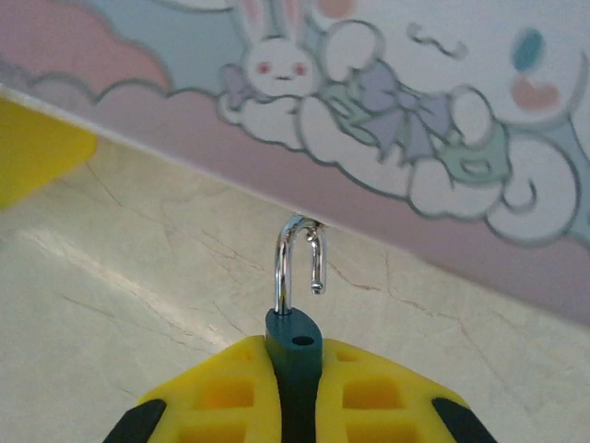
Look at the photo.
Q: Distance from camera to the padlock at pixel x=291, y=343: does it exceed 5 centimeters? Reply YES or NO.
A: YES.
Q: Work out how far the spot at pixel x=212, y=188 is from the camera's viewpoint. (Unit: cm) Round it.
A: 15 centimeters.
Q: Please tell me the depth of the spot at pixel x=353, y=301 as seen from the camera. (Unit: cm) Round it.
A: 16 centimeters.
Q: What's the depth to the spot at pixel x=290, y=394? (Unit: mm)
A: 66 millimeters.
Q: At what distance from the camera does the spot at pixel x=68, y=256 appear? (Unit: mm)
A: 157 millimeters.
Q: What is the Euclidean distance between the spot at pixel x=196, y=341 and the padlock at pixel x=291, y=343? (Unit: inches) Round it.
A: 4 inches.
